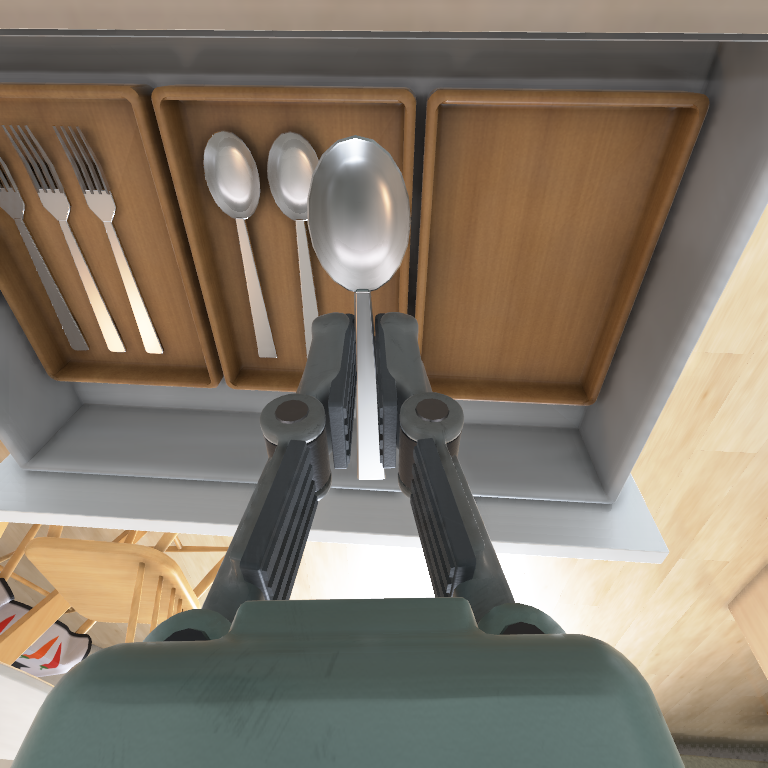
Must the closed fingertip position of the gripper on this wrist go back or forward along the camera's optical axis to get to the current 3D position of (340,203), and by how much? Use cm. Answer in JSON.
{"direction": "back", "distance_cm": 1.9}

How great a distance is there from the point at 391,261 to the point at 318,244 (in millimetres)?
21

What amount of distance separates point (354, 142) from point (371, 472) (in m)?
0.122

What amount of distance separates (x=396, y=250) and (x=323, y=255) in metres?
0.020

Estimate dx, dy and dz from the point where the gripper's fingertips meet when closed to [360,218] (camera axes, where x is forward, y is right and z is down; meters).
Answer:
(-0.015, -0.001, -0.041)

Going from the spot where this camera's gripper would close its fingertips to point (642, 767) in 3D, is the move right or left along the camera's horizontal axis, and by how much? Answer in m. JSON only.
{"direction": "right", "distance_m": 0.031}

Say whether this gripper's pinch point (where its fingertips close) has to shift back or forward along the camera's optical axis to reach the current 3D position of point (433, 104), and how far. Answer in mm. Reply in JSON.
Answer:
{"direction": "forward", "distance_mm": 135}

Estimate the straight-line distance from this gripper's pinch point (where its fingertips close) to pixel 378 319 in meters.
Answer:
0.016

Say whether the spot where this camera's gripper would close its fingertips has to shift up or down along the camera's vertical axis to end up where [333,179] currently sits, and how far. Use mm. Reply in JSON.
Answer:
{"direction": "up", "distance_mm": 48}

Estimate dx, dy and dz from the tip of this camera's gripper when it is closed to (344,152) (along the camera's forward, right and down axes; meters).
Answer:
(-0.029, -0.004, -0.052)

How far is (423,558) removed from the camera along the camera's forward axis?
1890 millimetres

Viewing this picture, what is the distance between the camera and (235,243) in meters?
0.357

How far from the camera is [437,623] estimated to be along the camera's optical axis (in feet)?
0.190

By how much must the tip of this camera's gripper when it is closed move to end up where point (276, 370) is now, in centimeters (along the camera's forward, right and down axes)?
(29.5, -9.9, -0.9)

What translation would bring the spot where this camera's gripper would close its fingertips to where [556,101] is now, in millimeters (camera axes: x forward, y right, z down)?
(130, 109, -166)

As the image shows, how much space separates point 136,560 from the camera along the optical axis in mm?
1184

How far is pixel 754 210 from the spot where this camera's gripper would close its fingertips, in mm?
250

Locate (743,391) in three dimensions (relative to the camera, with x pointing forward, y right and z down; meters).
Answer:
(1.268, 1.031, 0.022)

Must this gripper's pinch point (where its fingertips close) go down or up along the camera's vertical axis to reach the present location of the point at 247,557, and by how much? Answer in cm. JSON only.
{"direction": "down", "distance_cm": 3.4}

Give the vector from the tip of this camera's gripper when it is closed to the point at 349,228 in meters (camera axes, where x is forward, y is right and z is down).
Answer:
(-0.014, -0.004, -0.039)
